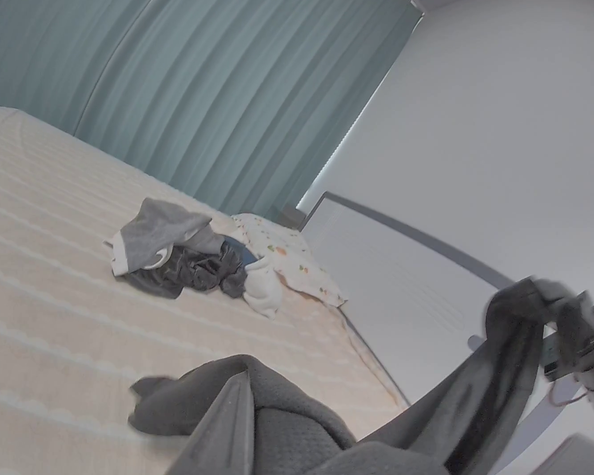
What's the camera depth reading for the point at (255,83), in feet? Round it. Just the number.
5
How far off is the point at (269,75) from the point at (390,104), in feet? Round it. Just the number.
3
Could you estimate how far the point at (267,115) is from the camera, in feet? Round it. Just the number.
5
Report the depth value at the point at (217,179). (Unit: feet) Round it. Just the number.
5
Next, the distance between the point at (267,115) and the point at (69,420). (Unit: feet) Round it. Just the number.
6
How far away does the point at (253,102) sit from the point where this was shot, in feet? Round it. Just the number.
5
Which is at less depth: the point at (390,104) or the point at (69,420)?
point at (69,420)
